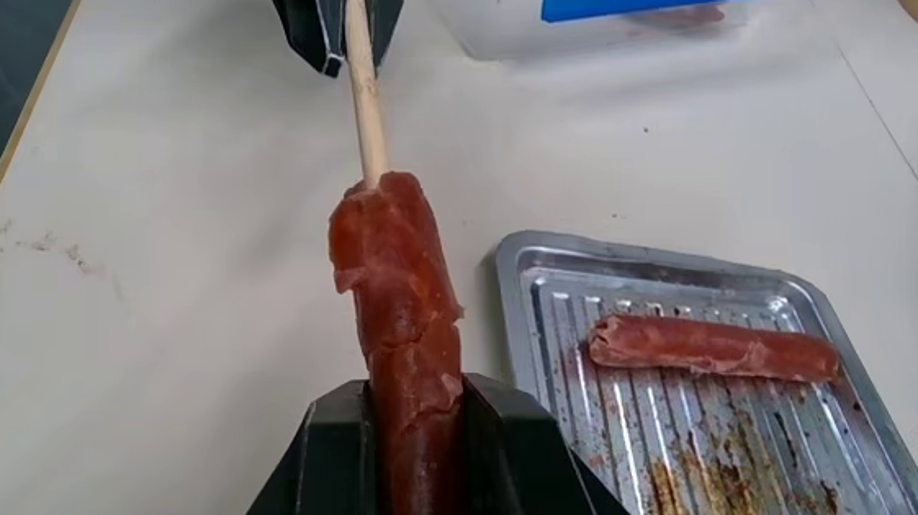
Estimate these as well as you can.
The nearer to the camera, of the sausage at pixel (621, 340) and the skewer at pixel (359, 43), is the skewer.
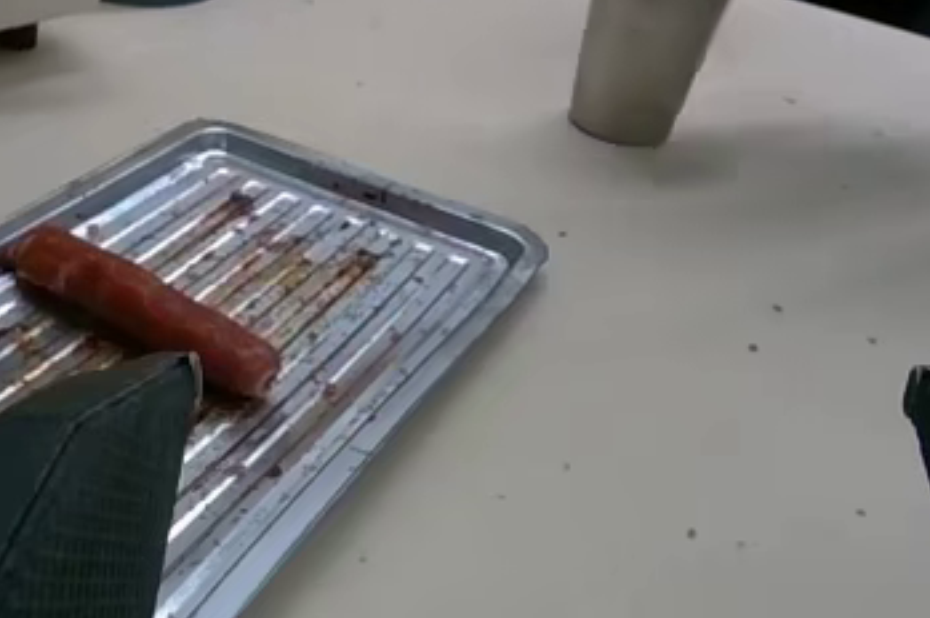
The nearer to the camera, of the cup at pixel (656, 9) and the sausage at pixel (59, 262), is the sausage.
